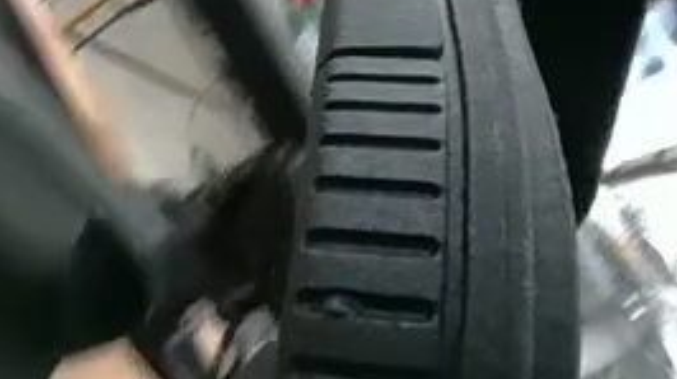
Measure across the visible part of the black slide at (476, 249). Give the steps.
True span ~ 2.5 cm
Opposite edges: (298, 228), (573, 261)
Span in the image = sqrt((573 - 298)**2 + (261 - 228)**2) = 277 px
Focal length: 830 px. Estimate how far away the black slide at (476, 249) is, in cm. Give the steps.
Distance = focal length * true span / span in the image = 830 * 2.5 / 277 = 7.5 cm
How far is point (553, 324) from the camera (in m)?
0.071
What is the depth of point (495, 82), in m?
0.082
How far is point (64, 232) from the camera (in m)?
0.324
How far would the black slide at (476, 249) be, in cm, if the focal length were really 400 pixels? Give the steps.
Distance = focal length * true span / span in the image = 400 * 2.5 / 277 = 3.6 cm
